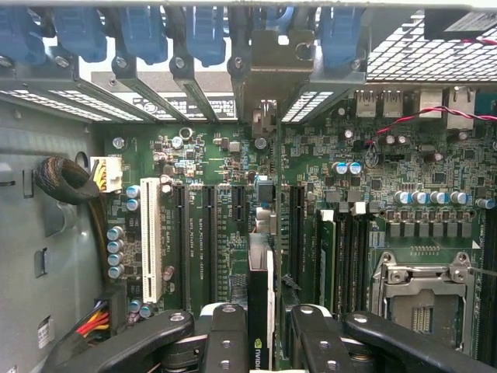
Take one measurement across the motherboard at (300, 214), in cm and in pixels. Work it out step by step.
True span ≈ 27.5 cm
Edge pixels: (108, 195), (484, 233)
Apparent span = √((484 - 108)² + (233 - 195)²) = 378 px
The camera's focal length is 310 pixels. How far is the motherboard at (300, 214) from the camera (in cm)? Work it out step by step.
Depth = focal length × true span / apparent span = 310 × 27.5 / 378 = 22.6 cm
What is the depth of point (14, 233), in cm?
14.3
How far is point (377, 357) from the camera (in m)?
0.091
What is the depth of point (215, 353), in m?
0.078
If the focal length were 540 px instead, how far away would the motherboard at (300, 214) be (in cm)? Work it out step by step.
Depth = focal length × true span / apparent span = 540 × 27.5 / 378 = 39.3 cm
